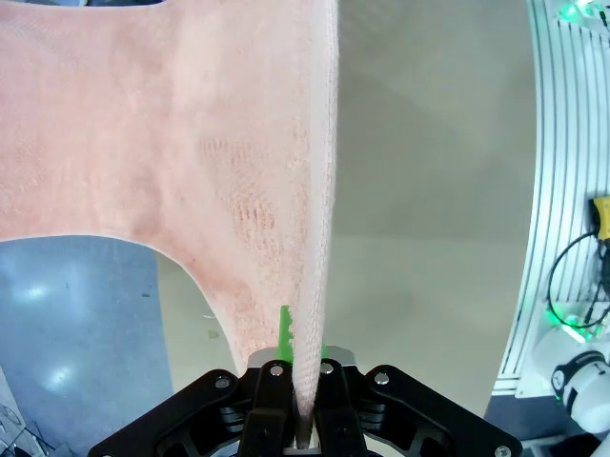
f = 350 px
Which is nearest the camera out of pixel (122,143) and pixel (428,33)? Pixel (428,33)
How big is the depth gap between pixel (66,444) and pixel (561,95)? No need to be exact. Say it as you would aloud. One hundred sixty-three centimetres
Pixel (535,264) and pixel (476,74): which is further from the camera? Pixel (535,264)
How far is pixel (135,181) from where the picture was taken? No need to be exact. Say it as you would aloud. Forty-nine centimetres
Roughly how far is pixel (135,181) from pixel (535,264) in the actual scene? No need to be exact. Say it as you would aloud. Seventy-four centimetres
